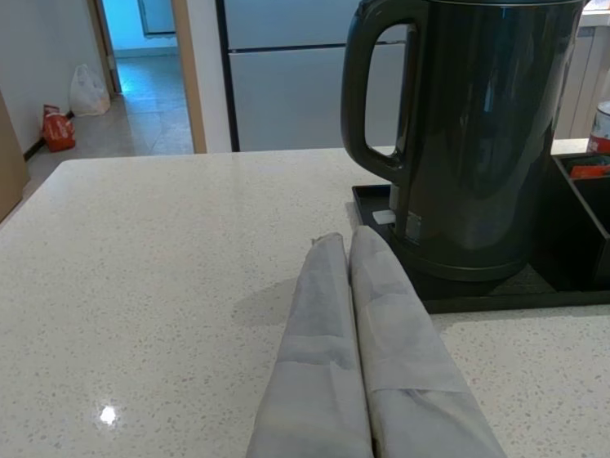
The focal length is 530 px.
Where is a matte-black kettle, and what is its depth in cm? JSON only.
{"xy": [491, 31], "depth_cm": 39.0}
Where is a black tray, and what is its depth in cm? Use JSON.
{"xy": [542, 287], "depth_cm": 50.0}
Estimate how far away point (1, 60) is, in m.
3.149
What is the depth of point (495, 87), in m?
0.412
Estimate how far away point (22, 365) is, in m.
0.435
